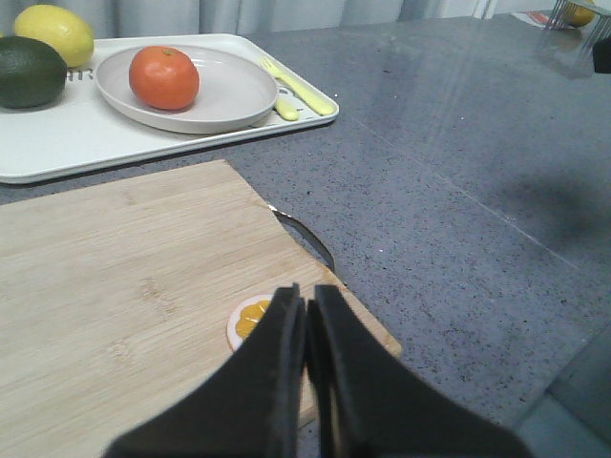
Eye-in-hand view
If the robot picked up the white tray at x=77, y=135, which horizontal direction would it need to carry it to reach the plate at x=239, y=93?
right
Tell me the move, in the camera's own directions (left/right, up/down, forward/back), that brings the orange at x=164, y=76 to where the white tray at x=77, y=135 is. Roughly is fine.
left by 3 in, down by 2 in, back by 1 in
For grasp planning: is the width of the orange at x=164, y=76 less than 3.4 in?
yes
